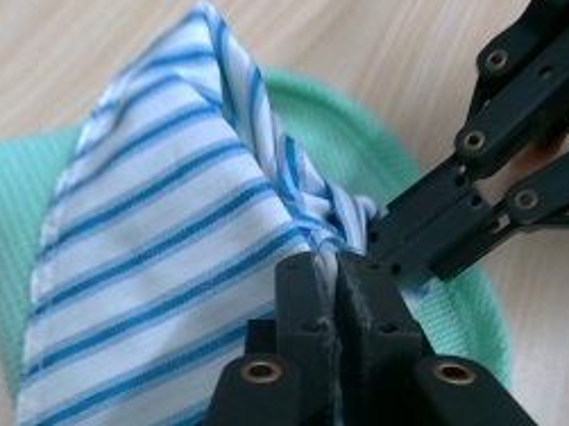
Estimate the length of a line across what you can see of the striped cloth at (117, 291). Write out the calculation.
Physical span ≈ 9.1 cm
Edges: (19, 396), (278, 122)
Span in the image = √((278 - 19)² + (396 - 122)²) = 377 px
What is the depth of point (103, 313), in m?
0.101
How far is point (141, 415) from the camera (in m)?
0.098
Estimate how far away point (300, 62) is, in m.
0.216
